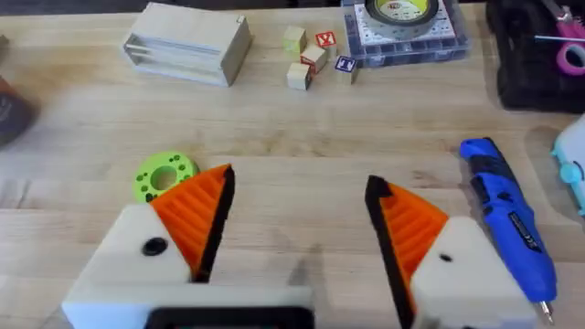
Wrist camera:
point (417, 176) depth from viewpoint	46.0 centimetres.
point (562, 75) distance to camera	44.1 centimetres.
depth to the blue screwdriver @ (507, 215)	38.8 centimetres.
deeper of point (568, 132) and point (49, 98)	Point (49, 98).
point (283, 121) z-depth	51.8 centimetres.
